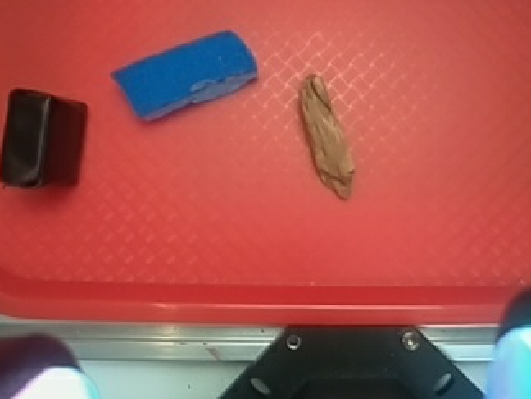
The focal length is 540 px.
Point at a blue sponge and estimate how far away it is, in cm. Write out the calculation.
Pixel: (187, 73)
Endpoints: (125, 96), (251, 54)
Span in pixels = sqrt((251 - 125)^2 + (96 - 54)^2) = 133 px
Real span: about 7.0 cm
Distance = focal length * real span / span in pixels = 540 * 7.0 / 133 = 28.4 cm
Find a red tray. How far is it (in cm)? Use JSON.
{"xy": [297, 266], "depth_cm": 29.8}
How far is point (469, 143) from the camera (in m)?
0.30
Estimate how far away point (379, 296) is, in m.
0.29
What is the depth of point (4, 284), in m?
0.29
